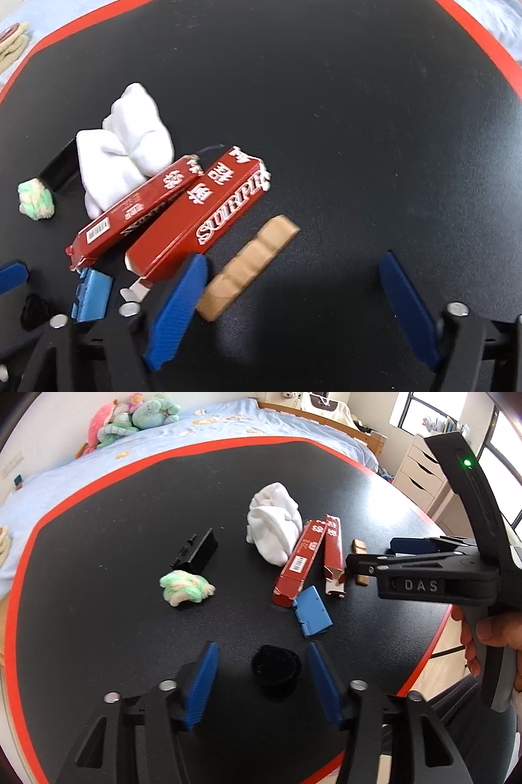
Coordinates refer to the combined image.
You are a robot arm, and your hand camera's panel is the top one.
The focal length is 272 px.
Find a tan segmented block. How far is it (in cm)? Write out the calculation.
Position in the image: (248, 265)
Endpoints: (234, 257), (256, 278)
Apparent size = √((256 - 234)² + (278 - 257)²) = 30 px
Actual size ≈ 1.3 cm
Distance = focal length × actual size / apparent size = 272 × 1.3 / 30 = 11.8 cm
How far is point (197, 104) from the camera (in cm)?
16.7
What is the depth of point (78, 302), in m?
0.098
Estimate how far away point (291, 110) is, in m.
0.162
